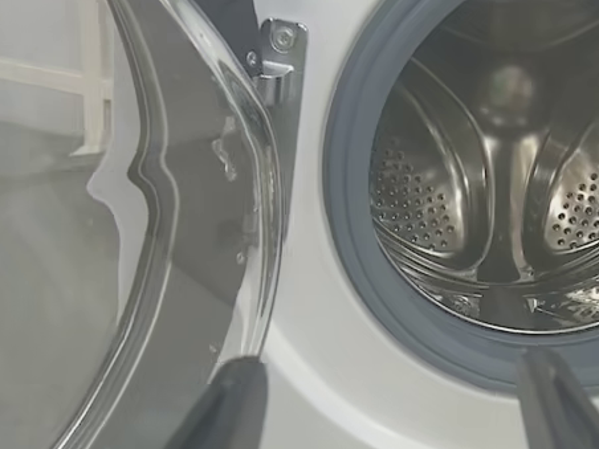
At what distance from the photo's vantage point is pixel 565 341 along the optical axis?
0.47 m

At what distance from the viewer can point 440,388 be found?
467mm

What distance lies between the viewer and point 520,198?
0.71 meters

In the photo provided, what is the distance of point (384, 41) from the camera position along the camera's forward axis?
14.71 inches

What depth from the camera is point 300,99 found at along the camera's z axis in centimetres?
39.3

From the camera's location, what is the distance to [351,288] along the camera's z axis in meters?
0.44

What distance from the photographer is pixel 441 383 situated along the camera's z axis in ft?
1.53

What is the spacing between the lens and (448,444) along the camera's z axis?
0.49m

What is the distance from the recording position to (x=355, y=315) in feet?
1.47
